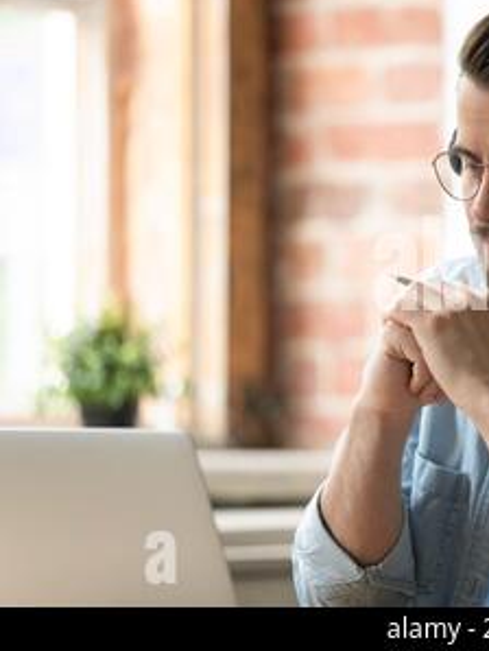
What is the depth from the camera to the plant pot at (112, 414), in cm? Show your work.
Opposite edges: (80, 414), (137, 412)
True size across the line of sight ≈ 8.0 cm
Size in pixels = √((137 − 80)² + (414 − 412)²) = 57 px
Focal length ≈ 3730 px
Distance from the camera = focal length × true size ÷ size in pixels = 3730 × 8.0 ÷ 57 = 523.5 cm
